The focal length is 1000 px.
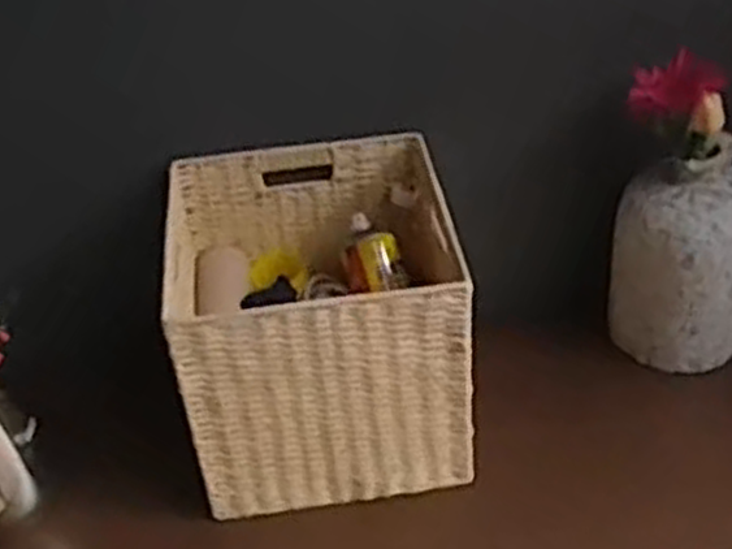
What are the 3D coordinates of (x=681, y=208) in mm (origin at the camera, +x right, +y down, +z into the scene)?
(349, -72, 1101)

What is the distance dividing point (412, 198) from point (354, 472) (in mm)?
332

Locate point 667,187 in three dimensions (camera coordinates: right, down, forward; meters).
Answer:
(0.340, -0.097, 1.123)

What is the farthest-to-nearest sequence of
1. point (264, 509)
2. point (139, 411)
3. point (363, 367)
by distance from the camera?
point (139, 411) > point (264, 509) > point (363, 367)

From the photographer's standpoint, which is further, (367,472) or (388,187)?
(388,187)

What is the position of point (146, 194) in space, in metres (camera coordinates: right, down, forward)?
(-0.240, -0.087, 1.090)

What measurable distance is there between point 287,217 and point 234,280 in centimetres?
10.0

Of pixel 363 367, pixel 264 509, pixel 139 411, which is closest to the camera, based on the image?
pixel 363 367

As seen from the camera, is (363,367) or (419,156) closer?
(363,367)

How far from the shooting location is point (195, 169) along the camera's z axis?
1135 mm

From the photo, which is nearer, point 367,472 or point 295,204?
point 367,472

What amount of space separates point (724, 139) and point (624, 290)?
0.221 meters

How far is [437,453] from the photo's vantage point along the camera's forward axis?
1.070m

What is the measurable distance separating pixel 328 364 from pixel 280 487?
18.4cm

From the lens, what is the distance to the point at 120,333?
114.8 cm

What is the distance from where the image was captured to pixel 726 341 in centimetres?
119.9

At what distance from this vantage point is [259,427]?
3.348ft

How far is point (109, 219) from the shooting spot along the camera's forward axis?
1071 mm

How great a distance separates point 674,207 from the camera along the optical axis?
43.43 inches

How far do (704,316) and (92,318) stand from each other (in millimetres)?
696

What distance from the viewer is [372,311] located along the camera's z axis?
3.076 ft

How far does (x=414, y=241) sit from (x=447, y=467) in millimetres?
286

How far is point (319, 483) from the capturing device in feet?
3.534
